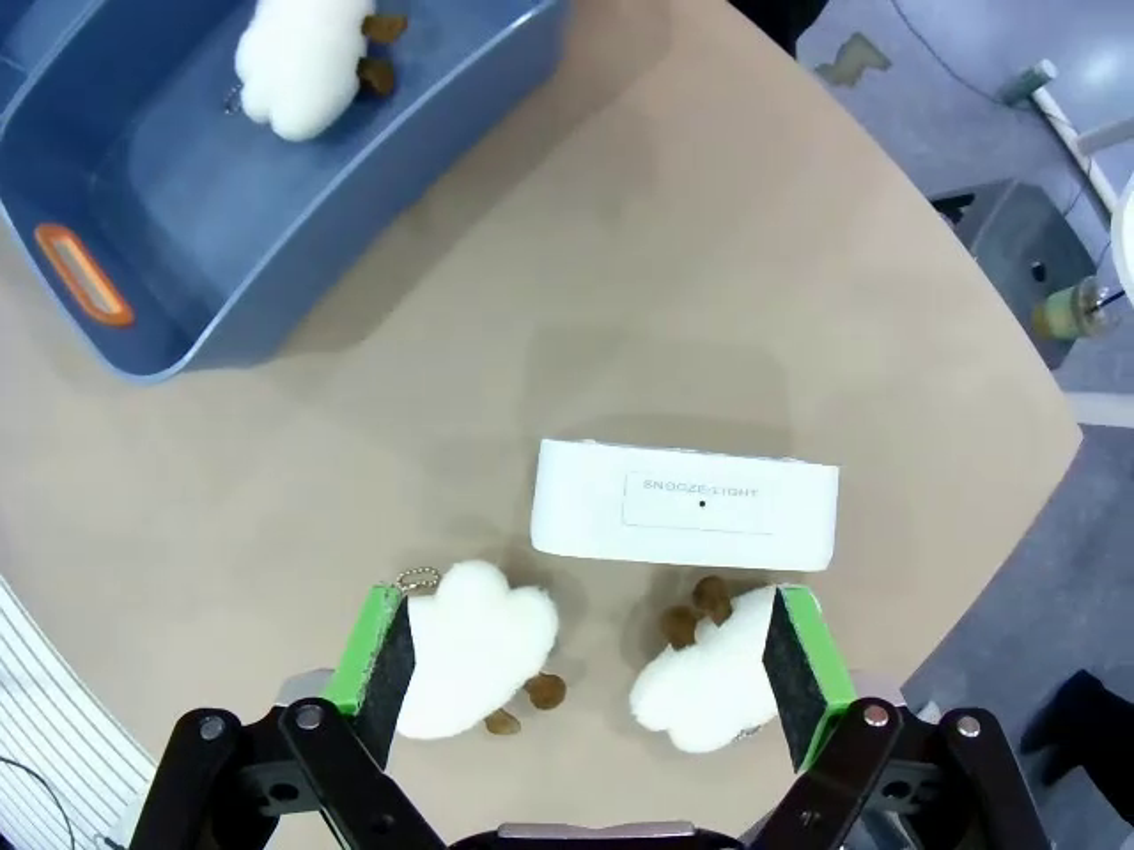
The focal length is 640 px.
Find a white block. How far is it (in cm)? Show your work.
Pixel: (612, 503)
Opposite edges: (679, 564), (689, 451)
Size in the image = sqrt((689 - 679)**2 + (564 - 451)**2) = 113 px
Physical size ~ 4.7 cm
Depth = focal length * physical size / size in the image = 640 * 4.7 / 113 = 26.6 cm
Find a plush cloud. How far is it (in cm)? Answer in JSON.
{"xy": [486, 633], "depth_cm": 29.3}
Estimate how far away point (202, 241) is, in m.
0.302
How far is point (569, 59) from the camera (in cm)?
31.0
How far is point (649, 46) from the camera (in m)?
0.310
